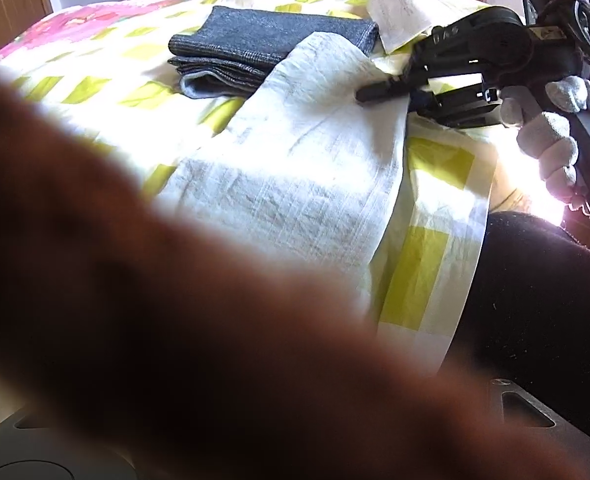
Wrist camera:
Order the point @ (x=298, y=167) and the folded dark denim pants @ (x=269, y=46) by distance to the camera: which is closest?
the point @ (x=298, y=167)
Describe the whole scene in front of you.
A pale cloth is spread over a yellow-and-white checked cover, with a folded piece of dark denim behind it. A black gripper at the right reaches over the pale cloth, with a gloved hand beside it. A blurry brown shape close to the camera blocks much of the lower left.
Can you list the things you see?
I see folded dark denim, a pale cloth, a yellow-and-white checked cover, a black gripper, a gloved hand and a blurry brown shape up close.
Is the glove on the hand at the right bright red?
No, it's light grey.
